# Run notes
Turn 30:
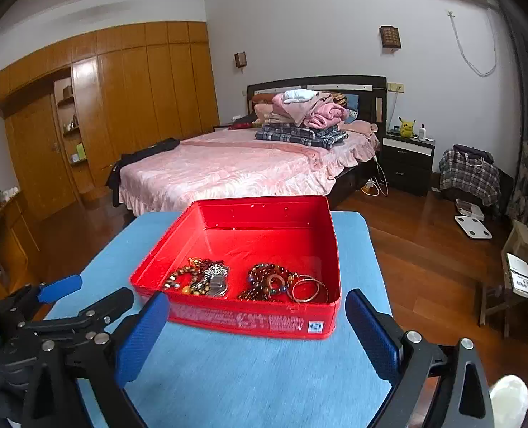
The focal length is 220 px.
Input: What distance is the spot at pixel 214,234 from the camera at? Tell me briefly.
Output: Approximately 0.42 m.
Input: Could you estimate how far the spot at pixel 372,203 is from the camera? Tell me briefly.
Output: 1.52 m, roughly.
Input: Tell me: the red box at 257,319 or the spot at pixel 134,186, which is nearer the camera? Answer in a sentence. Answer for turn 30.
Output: The red box at 257,319 is nearer.
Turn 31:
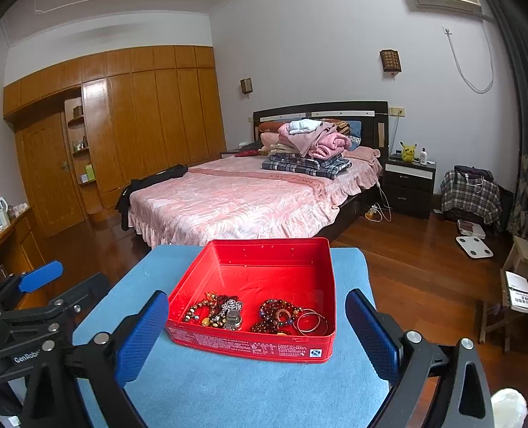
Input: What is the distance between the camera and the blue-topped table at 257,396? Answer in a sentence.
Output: The depth is 0.20 m.
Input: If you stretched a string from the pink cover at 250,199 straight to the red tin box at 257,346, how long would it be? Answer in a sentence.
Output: That's roughly 0.84 m.
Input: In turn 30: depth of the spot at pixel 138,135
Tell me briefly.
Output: About 2.65 m.
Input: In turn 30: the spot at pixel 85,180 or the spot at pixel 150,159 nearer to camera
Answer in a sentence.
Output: The spot at pixel 150,159 is closest.
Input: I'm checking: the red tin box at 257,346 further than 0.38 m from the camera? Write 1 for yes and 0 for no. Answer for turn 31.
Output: 0
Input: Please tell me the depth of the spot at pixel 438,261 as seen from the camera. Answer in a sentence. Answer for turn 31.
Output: Its depth is about 1.07 m.
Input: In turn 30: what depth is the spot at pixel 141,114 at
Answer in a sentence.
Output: Its depth is about 2.59 m.
